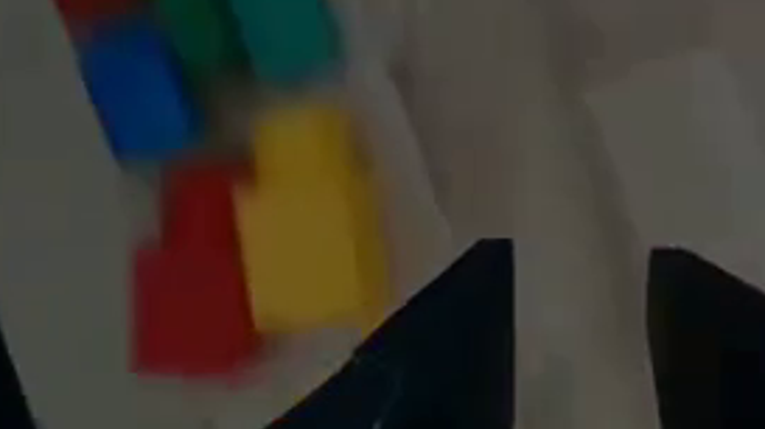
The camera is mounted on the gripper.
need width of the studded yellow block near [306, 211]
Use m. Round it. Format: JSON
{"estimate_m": 0.04}
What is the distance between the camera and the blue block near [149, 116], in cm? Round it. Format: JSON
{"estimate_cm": 25}
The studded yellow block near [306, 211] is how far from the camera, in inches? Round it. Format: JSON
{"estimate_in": 10}
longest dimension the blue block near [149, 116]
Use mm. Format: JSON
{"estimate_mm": 39}
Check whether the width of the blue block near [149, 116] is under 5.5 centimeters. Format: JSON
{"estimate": true}
